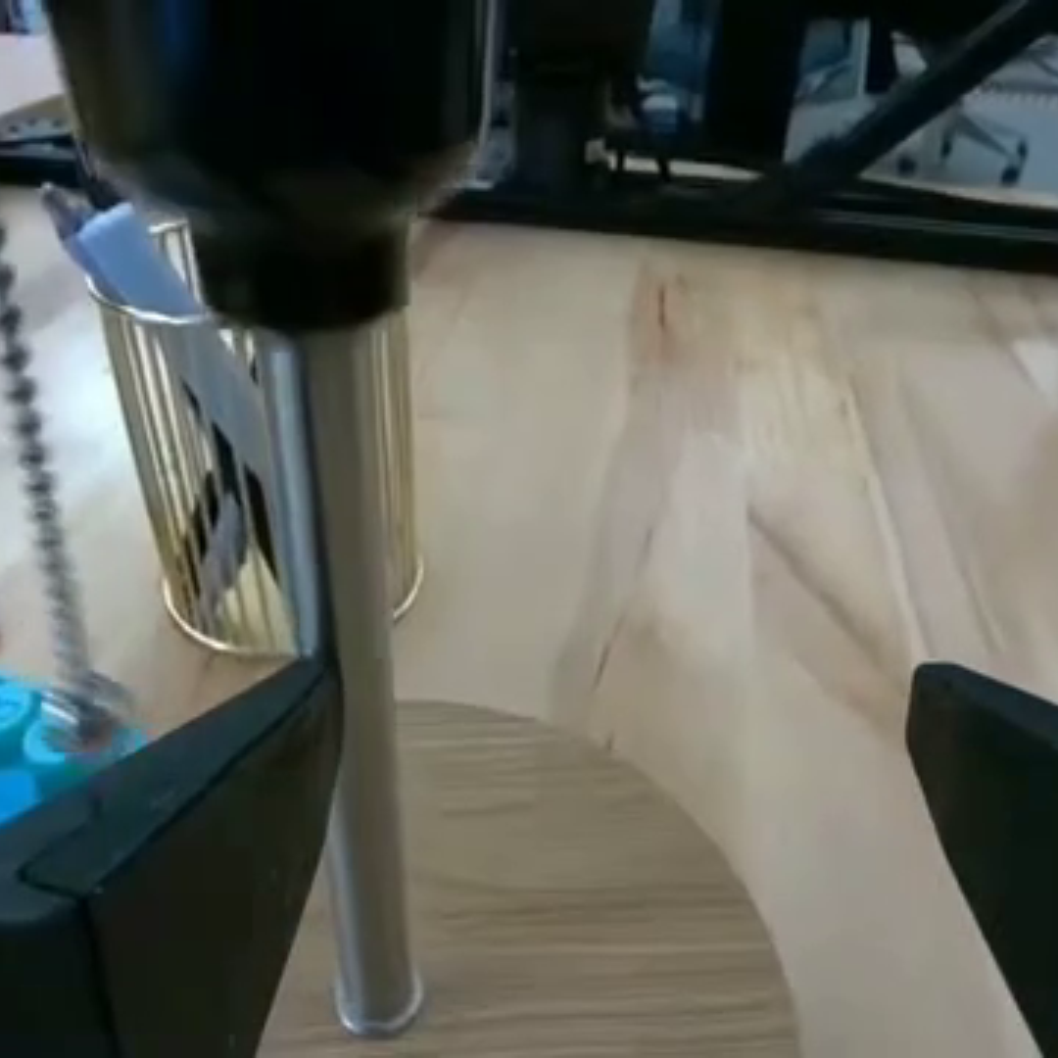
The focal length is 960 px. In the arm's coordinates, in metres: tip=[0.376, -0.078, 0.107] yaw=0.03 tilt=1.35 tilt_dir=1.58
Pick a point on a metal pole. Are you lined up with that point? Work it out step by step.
Metal pole: pixel (321, 365)
Going straight down, the gripper lands at: (571, 1042)
Error right in the image ~ -0.035 m
Error up in the image ~ 0.005 m
Image right, in the arm's axes = (cos(yaw), sin(yaw)) = (cos(0.03), sin(0.03)) = (1.000, 0.030)
Image up, in the arm's axes = (-sin(yaw), cos(yaw)) = (-0.030, 1.000)
Move = error right * image right + error up * image up = -0.035 * (1.000, 0.030) + 0.005 * (-0.030, 1.000) = (-0.035, 0.004) m
New position = tip + move = (0.376, -0.078) + (-0.035, 0.004) = (0.341, -0.074) m
Length of the move = sqrt((-0.035)**2 + 0.004**2) = 0.035 m
Lined up (within 0.02 m)? 0.035 >= 0.02, so no
